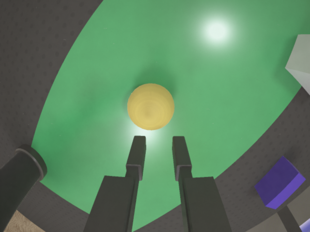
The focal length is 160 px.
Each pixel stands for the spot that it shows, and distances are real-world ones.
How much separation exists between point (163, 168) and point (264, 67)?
230 millimetres

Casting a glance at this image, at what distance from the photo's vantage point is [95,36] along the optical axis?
18.9 cm

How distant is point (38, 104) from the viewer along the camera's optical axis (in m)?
0.230

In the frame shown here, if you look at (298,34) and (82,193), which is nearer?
(298,34)

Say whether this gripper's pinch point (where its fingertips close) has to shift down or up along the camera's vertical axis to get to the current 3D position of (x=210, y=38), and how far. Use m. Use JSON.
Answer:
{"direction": "up", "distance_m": 0.127}

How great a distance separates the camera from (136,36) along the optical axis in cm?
18.9

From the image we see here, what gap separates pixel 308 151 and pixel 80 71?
496 mm

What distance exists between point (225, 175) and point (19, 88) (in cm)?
41.8

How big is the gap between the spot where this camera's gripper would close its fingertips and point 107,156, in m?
0.151

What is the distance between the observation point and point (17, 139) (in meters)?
0.263

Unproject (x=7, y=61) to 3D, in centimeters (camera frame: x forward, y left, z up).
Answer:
(20.0, 27.8, 10.2)

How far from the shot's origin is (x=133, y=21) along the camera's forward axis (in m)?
0.180

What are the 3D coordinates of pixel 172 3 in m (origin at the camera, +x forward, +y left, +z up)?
(0.170, -0.023, 0.144)

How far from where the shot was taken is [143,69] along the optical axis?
0.671ft

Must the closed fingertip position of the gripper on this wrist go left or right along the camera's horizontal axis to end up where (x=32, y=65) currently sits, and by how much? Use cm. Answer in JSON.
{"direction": "left", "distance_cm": 20.9}

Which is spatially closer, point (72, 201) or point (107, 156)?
point (107, 156)

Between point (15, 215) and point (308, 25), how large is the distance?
103.7cm

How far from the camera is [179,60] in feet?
0.650

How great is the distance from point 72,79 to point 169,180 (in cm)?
23.5

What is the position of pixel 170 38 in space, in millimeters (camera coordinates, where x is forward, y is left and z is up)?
(188, -19, 99)

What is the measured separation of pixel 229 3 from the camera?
16.3 centimetres

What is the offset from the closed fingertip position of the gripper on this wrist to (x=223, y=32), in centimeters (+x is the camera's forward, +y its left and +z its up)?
(3.8, -8.8, 13.5)

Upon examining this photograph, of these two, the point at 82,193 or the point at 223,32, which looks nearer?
the point at 223,32

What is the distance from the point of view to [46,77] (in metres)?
0.212

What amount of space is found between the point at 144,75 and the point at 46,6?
19.8 centimetres
